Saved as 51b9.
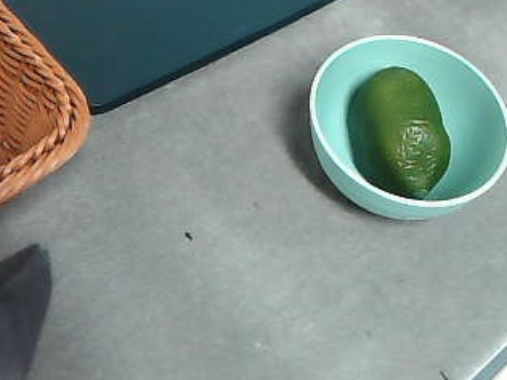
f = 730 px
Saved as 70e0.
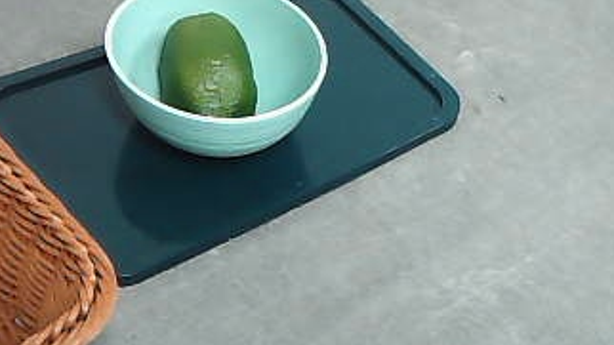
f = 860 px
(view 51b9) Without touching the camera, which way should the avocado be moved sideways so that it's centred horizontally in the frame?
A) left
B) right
A
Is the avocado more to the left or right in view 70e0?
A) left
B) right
A
